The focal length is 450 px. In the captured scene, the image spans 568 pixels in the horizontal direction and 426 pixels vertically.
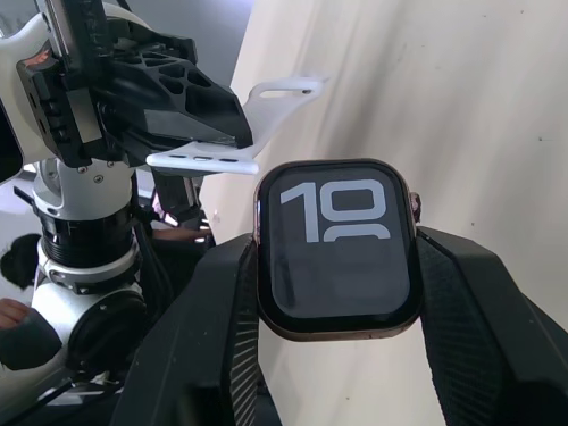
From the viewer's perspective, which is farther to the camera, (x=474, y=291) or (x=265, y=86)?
(x=265, y=86)

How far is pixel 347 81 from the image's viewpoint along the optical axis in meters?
0.310

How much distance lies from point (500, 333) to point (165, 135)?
0.105 m

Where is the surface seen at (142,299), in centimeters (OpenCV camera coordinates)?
(-11.2, 6.8, 35.6)

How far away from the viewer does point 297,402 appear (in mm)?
274

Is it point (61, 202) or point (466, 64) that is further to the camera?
point (61, 202)

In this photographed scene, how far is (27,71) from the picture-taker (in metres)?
0.154

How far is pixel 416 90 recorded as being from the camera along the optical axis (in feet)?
0.744

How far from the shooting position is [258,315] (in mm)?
89

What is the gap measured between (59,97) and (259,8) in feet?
1.769

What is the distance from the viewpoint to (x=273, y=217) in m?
0.100

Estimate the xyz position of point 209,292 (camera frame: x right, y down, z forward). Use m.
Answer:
(-0.012, 0.013, 0.073)

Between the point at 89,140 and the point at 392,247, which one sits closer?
the point at 392,247

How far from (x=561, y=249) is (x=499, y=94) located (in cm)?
6.9

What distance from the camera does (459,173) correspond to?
0.604 ft

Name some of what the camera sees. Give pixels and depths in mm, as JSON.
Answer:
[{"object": "white strap", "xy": [205, 160], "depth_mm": 120}]

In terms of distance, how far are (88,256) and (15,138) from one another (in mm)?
160

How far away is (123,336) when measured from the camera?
0.345 metres
